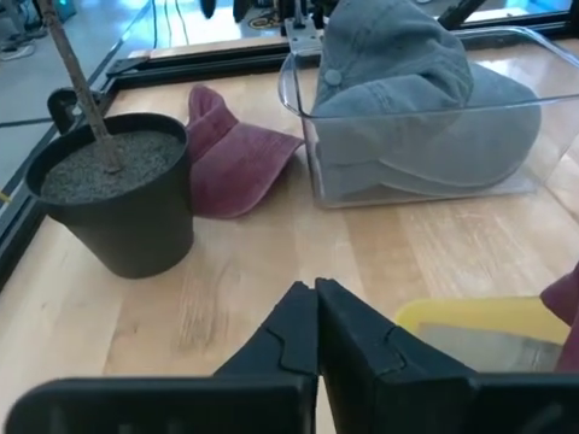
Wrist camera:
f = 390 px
Relative to the camera, is point [30, 52] nearer than point [132, 138]? Answer yes or no.
=> No.
Between point [3, 193] and point [132, 138], what's the distance, in inches?
=> About 87 inches.
Which is at a greater distance from the camera, point [480, 283] or point [37, 41]?
=> Point [37, 41] is the more distant one.
Tell me the distance from the camera to point [326, 238]. Answer in inches.
=> Somewhere near 14 inches.
Say which is more distant from the camera: point [385, 269] or point [3, 193].
=> point [3, 193]
